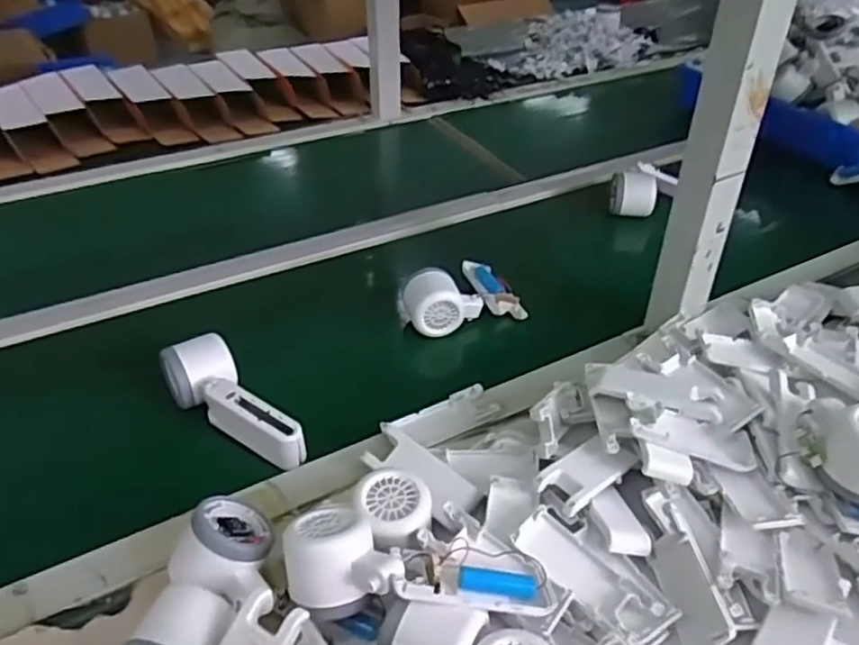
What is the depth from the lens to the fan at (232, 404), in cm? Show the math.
Opposite edges: (175, 343), (290, 470)
True size parallel to the image plane ≈ 15.2 cm
Size in pixels = √((290 - 175)² + (470 - 343)²) = 171 px
Focal length ≈ 690 px
Distance = focal length × true size / size in pixels = 690 × 15.2 / 171 = 61.3 cm
